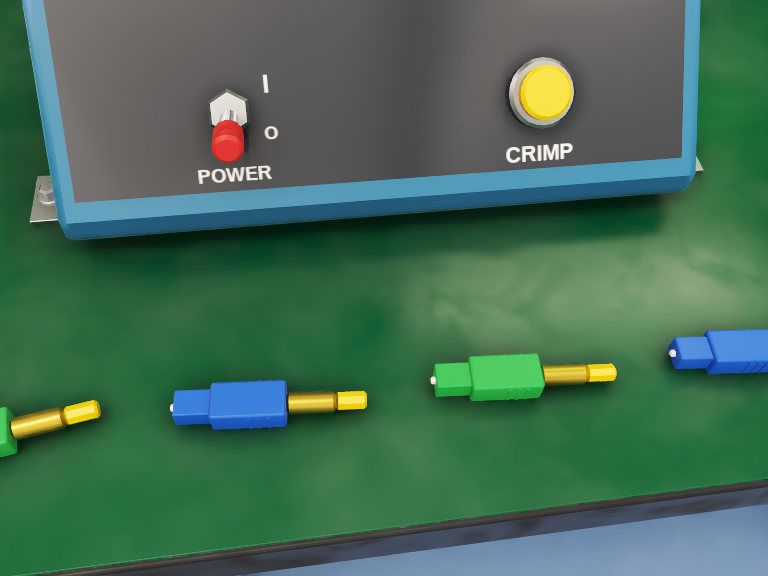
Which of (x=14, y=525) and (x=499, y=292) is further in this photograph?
(x=499, y=292)

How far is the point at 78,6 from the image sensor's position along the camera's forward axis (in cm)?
24.0

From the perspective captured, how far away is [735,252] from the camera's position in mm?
286

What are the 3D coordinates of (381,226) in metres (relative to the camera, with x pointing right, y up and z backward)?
(-0.001, 0.024, -0.285)

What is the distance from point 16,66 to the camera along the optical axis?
32.9cm

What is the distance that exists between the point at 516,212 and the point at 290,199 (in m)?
0.09

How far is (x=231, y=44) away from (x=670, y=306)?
0.18m

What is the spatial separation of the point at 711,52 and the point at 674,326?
16.8 centimetres

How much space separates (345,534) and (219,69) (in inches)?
6.26

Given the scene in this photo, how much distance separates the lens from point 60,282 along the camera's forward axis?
264mm

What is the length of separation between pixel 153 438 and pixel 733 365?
0.20m

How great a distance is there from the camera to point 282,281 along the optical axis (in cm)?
26.8

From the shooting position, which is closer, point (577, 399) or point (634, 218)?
point (577, 399)

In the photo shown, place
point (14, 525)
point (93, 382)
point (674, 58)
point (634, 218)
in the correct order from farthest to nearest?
point (634, 218), point (674, 58), point (93, 382), point (14, 525)

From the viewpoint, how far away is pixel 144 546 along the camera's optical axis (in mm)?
213

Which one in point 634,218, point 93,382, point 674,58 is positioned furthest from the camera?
point 634,218

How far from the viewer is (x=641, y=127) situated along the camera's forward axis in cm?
27.4

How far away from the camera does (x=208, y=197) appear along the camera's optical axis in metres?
0.26

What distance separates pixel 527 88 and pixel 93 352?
0.18m

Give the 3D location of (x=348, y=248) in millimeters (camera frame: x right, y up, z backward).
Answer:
(-14, 15, -278)

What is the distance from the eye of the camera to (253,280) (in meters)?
0.27

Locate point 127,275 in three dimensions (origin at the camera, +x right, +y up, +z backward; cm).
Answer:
(-9.4, 0.5, -26.7)

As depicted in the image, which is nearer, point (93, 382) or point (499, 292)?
point (93, 382)
